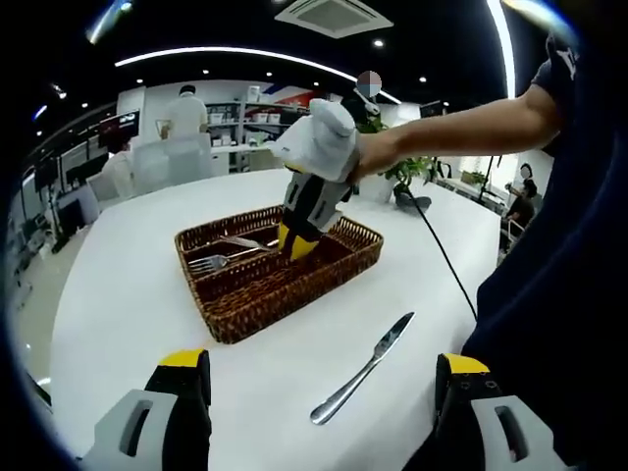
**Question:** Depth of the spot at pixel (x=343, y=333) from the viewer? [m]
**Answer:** 0.263 m

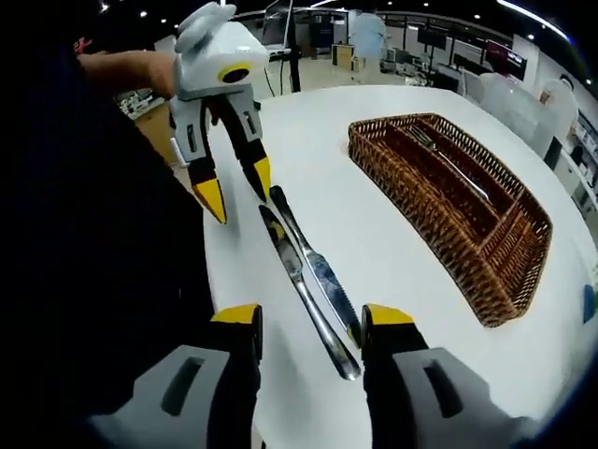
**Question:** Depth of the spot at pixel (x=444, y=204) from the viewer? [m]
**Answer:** 0.232 m

